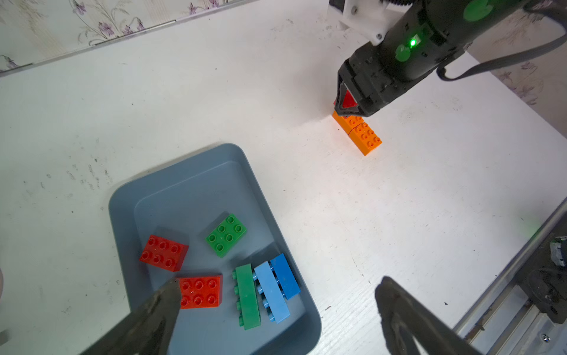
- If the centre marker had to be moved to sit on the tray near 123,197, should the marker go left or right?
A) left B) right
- A
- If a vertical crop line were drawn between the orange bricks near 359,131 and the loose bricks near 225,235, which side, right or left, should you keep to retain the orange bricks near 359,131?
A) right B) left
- A
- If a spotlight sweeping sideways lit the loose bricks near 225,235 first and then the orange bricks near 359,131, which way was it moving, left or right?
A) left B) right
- B
